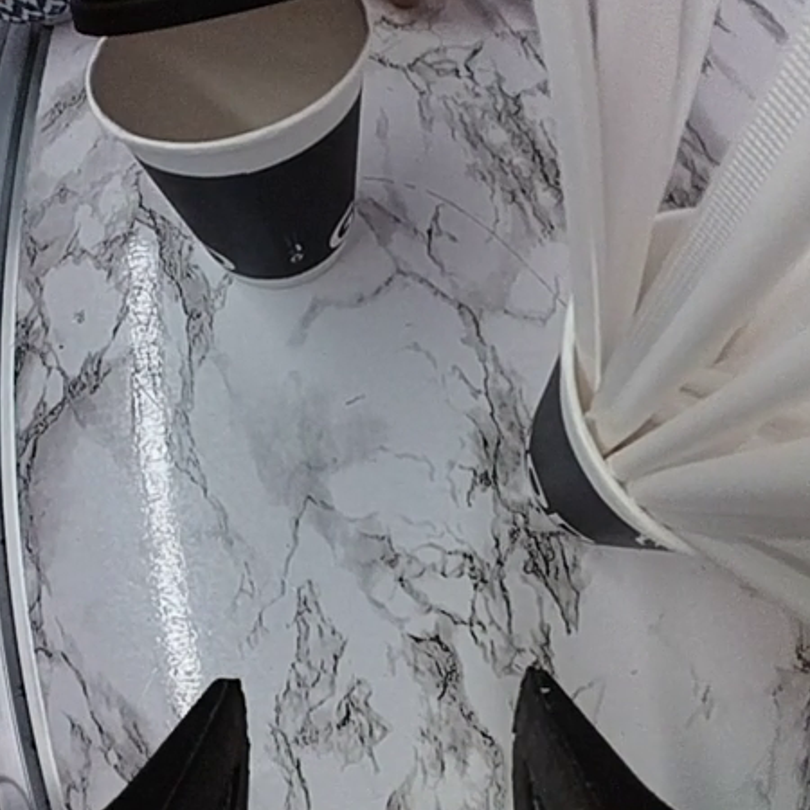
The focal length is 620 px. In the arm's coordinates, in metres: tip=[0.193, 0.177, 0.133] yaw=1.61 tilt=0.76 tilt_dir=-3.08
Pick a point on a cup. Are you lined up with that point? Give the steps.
Cup: at (198, 80)
Where the gripper would land if lowered vertically: (384, 643)
Error right in the picture ≈ -0.059 m
Error up in the picture ≈ 0.177 m
Picture right, in the arm's axes = (cos(yaw), sin(yaw)) = (cos(1.61), sin(1.61)) = (-0.039, 0.999)
Picture up, in the arm's axes = (-sin(yaw), cos(yaw)) = (-0.999, -0.039)
Move = error right × picture right + error up × picture up = -0.059 × (-0.039, 0.999) + 0.177 × (-0.999, -0.039) = (-0.175, -0.066) m
Goal = tip + move = (0.193, 0.177) + (-0.175, -0.066) = (0.018, 0.111) m
Length of the move = √((-0.175)² + (-0.066)²) = 0.187 m
Lined up (within 0.02 m)? 0.187 ≥ 0.02, so no
